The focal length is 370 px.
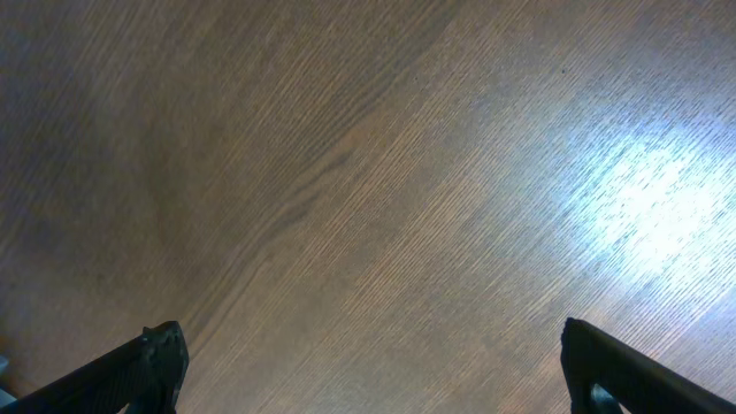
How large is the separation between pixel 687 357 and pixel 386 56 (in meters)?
0.322

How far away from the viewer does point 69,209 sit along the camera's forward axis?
294 mm

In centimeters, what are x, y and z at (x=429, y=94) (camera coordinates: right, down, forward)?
(4.6, -7.8, 26.3)

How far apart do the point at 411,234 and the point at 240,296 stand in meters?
0.144

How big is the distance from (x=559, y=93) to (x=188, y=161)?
0.899ft

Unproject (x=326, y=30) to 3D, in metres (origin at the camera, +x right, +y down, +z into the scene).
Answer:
(-0.027, -0.123, 0.261)

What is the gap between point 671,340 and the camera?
0.929 feet

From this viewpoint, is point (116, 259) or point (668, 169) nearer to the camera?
point (668, 169)

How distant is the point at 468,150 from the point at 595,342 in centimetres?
20.3

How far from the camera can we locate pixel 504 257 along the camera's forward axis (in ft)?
0.917

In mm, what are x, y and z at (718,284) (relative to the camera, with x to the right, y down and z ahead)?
(262, 59, 274)

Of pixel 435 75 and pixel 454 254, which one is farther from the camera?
pixel 454 254

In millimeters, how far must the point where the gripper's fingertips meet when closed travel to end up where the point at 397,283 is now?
196

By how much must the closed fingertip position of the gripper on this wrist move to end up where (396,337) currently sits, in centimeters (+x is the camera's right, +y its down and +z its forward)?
(2.5, 7.0, 20.0)

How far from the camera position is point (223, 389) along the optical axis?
12.26 inches

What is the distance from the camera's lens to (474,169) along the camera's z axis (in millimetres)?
270

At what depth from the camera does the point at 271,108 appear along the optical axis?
27.2cm

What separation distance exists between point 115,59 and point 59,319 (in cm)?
21.9

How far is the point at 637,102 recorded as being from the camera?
256 millimetres

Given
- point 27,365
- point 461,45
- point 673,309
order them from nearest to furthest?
point 461,45
point 673,309
point 27,365

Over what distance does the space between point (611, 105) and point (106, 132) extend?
0.370 m

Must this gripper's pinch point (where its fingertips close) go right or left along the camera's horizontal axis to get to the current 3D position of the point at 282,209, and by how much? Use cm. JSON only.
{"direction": "left", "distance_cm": 6.2}

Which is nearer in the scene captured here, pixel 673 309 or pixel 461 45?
pixel 461 45

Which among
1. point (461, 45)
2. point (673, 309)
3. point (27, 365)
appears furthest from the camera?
point (27, 365)

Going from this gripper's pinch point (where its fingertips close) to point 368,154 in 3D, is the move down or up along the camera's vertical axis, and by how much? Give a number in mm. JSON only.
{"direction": "up", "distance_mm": 72}

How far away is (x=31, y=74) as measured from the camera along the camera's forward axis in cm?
27.8

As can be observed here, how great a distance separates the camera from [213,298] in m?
0.298
